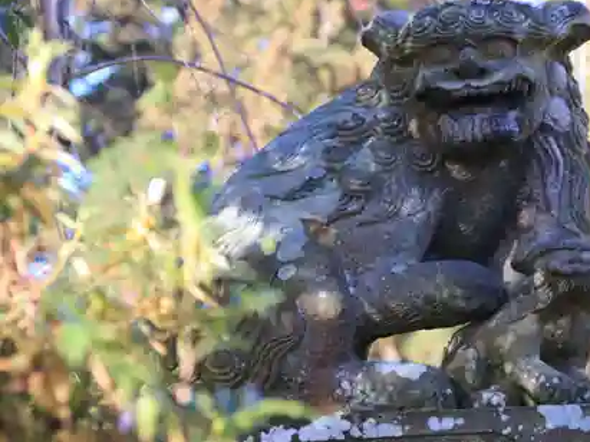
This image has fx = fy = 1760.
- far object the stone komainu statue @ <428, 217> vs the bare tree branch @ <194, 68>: The bare tree branch.
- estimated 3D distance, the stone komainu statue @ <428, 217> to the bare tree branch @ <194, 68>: 78.3 centimeters.
